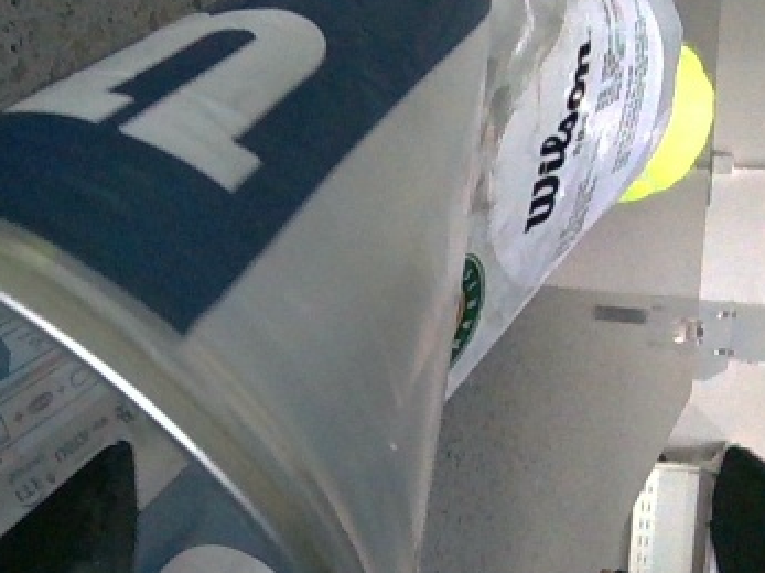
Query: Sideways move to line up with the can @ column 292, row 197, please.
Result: 1.3 centimeters left, roughly.
